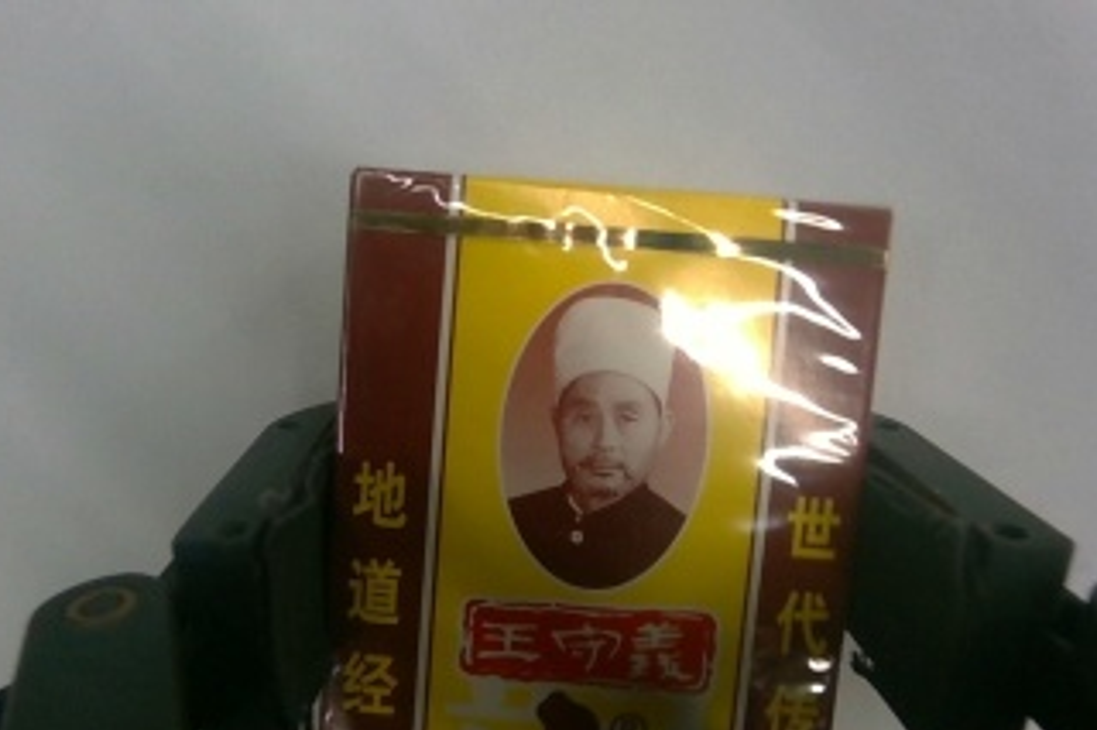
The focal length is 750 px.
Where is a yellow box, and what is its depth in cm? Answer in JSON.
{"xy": [611, 515], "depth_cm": 7.3}
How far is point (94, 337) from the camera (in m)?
0.107
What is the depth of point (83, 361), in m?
0.107
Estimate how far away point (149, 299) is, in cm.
10.6
